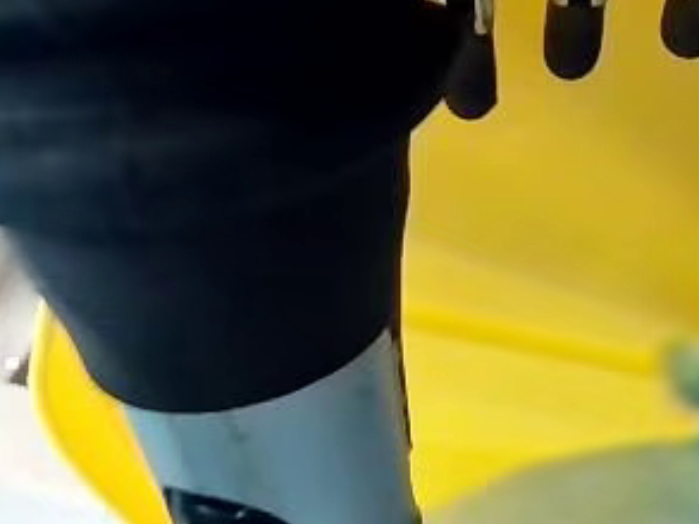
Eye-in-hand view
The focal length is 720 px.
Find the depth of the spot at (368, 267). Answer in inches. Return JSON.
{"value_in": 2.6}

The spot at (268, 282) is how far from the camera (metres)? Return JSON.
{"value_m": 0.063}

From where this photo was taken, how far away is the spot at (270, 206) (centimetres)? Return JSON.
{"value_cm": 5.8}

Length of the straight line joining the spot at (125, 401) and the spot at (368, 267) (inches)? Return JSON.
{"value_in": 1.1}

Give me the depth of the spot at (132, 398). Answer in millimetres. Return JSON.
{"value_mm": 75}

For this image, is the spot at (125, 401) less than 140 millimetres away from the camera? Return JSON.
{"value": true}

